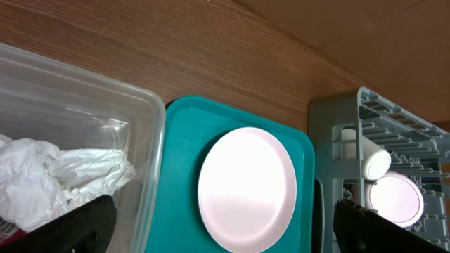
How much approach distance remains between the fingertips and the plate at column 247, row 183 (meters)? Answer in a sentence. Measured along the approach axis, the fingertips are short of the plate at column 247, row 183 by 0.220 m.
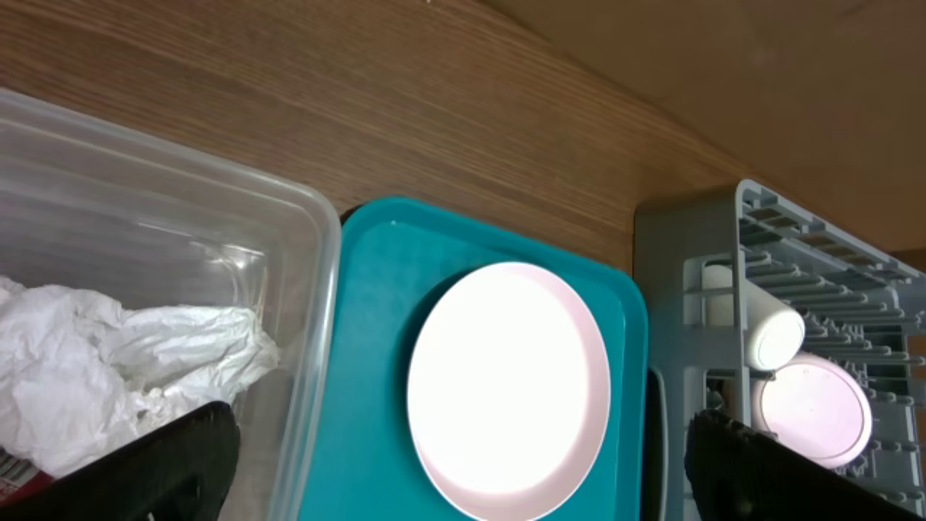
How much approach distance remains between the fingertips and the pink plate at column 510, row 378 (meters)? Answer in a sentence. Measured along the approach axis, the fingertips are short of the pink plate at column 510, row 378 by 0.219 m.
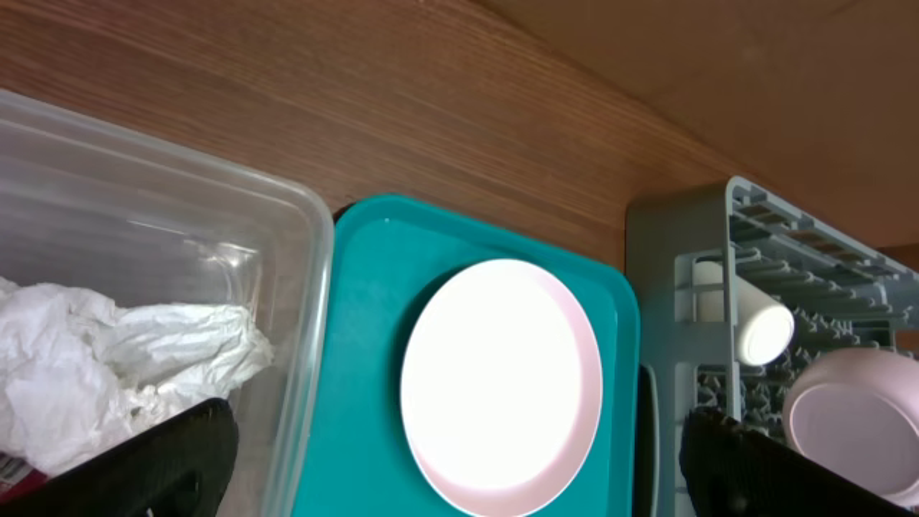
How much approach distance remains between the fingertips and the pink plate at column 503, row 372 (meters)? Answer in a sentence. Measured along the approach axis, the fingertips are short of the pink plate at column 503, row 372 by 0.221 m.
